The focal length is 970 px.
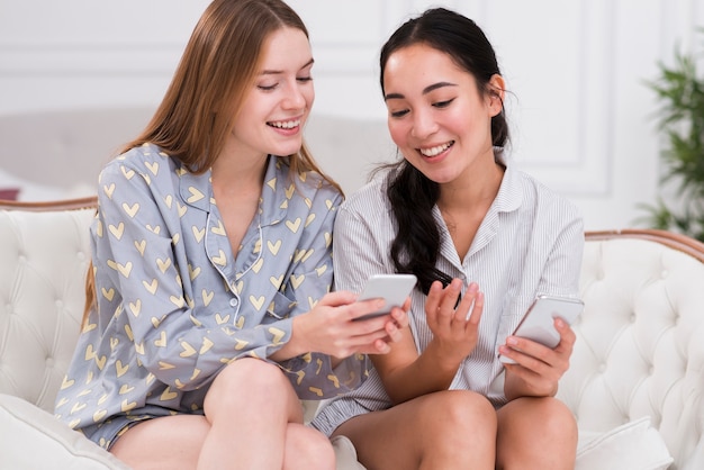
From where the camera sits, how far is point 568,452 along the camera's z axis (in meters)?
1.80

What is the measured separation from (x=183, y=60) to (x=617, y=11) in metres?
2.77

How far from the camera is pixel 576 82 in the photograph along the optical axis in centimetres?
427

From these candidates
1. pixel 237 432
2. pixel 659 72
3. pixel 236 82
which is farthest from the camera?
pixel 659 72

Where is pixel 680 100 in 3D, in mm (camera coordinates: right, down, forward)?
(1384, -565, 4078)

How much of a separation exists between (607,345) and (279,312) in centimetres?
89

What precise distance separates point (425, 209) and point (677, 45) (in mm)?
2573

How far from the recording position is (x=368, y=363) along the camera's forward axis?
2059 millimetres

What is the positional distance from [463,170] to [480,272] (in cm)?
22

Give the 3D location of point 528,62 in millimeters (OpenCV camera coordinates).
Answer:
(771, -757, 4250)

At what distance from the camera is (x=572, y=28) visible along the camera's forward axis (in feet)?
13.9

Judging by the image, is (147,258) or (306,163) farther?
(306,163)

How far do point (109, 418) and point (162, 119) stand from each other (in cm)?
62

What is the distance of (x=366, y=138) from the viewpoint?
3285 millimetres

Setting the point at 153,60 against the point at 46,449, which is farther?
the point at 153,60

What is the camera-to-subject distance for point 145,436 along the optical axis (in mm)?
1752

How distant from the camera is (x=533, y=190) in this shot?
2.12 meters

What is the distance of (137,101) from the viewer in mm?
4422

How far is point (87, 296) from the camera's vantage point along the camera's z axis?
2072 millimetres

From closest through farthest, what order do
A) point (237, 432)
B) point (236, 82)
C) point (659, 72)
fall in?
1. point (237, 432)
2. point (236, 82)
3. point (659, 72)

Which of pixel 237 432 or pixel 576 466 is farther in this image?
pixel 576 466

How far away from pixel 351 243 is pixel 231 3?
542 mm

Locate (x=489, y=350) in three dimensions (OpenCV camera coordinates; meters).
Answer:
(0.29, 0.24, 2.03)
